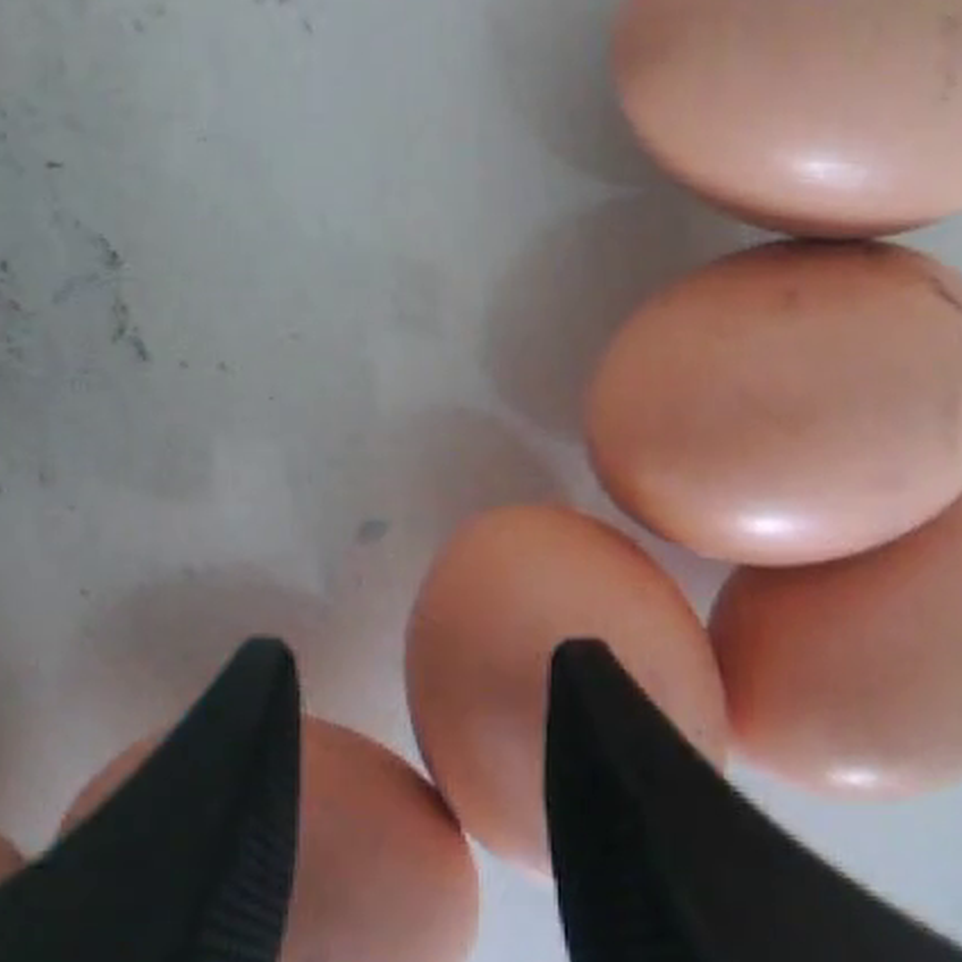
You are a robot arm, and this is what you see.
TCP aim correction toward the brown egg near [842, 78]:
Right by 42 millimetres, then up by 65 millimetres.
